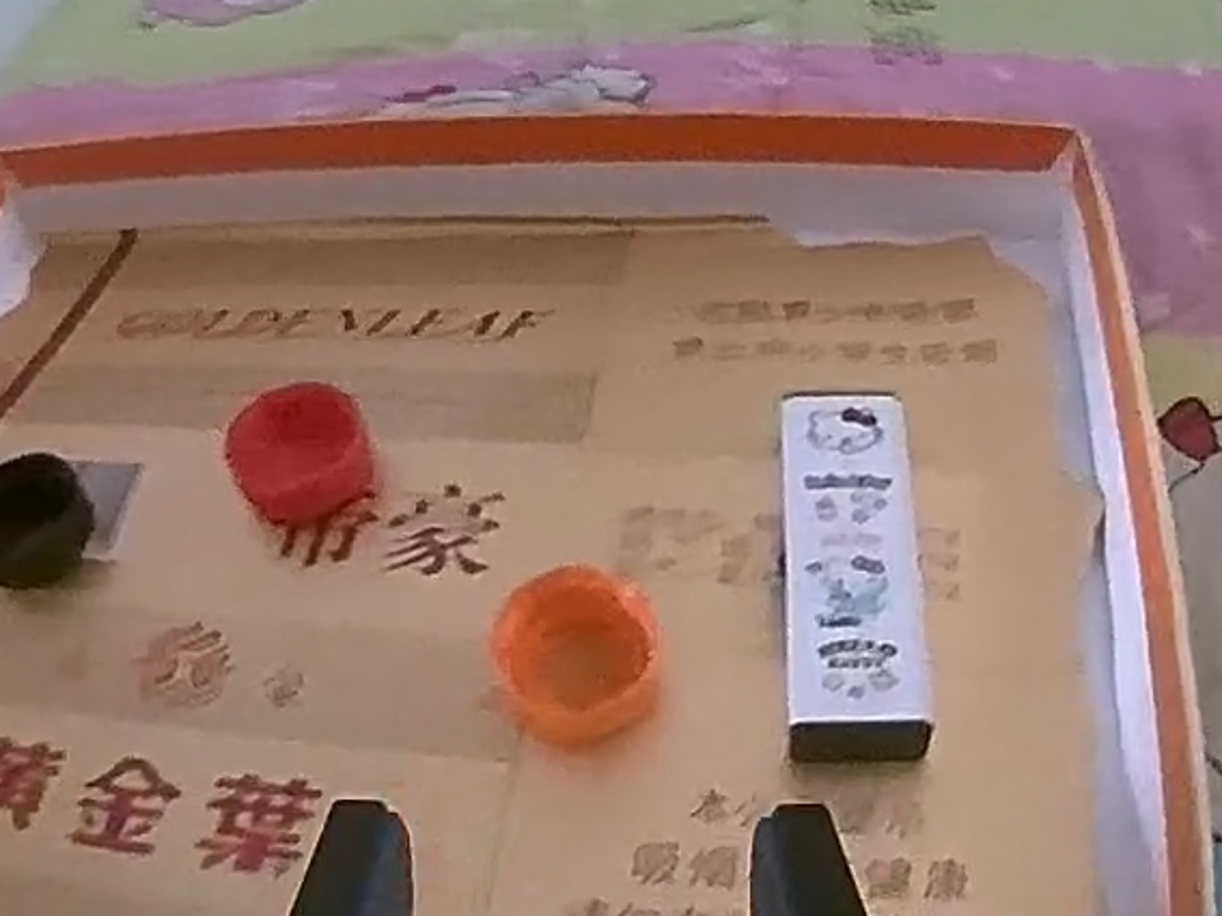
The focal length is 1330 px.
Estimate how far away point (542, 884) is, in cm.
21.7
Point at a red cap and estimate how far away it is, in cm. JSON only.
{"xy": [302, 447], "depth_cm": 27.9}
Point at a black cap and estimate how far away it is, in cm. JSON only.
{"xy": [24, 518], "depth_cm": 27.7}
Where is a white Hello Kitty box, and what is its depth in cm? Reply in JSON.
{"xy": [854, 602], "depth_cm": 23.3}
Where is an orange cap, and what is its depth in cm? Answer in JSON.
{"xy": [578, 654], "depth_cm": 24.2}
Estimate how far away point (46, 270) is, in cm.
36.0
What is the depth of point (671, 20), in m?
0.414
